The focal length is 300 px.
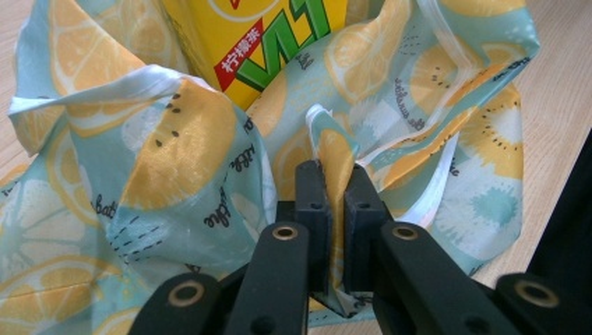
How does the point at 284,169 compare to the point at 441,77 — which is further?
the point at 441,77

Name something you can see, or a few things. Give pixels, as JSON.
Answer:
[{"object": "carton", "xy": [259, 35]}]

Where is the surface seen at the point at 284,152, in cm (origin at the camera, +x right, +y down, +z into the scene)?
(-0.4, -0.5, 11.2)

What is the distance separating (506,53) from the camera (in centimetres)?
11.3

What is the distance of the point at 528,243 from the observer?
14.3 centimetres

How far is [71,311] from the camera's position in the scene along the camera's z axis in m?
0.121

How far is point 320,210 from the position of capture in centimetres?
7.7

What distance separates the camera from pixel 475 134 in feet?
0.422

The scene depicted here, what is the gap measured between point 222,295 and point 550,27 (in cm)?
27.3

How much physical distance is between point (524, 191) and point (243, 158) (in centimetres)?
14.8

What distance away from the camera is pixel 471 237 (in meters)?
0.104

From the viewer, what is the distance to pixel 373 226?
77 millimetres

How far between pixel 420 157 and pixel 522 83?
140 mm

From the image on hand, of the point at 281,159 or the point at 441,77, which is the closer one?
the point at 281,159

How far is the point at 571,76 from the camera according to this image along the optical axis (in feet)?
0.619

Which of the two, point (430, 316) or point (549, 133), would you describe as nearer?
point (430, 316)

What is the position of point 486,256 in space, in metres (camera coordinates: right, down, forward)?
(0.066, 0.031, 0.103)

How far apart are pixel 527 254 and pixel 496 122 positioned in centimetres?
6.6
